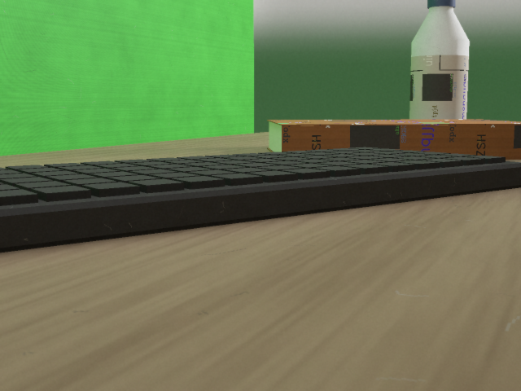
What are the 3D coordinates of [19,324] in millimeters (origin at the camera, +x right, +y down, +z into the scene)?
(-52, 28, 150)

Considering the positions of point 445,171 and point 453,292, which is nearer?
point 453,292

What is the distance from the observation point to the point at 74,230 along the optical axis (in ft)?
0.767

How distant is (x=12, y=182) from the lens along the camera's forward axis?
0.886 ft

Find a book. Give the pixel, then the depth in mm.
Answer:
[400, 135], 571 mm

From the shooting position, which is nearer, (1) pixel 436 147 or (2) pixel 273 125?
(1) pixel 436 147

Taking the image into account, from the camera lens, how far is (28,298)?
17.0 centimetres

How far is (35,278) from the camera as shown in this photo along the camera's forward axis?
190 mm

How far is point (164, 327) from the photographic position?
148 mm

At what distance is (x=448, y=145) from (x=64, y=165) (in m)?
0.345

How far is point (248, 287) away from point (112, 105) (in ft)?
2.391

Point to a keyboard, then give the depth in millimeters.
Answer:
[225,191], 271 millimeters

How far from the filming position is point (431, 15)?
2.478 feet

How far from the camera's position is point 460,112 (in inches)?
29.69

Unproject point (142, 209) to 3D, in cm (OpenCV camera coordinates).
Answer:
(-4.2, 0.5, 24.8)

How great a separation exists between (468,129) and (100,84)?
46.6 centimetres

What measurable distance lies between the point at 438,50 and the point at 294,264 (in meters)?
0.591

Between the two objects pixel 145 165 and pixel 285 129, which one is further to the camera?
pixel 285 129

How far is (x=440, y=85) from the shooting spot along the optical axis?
2.444 ft
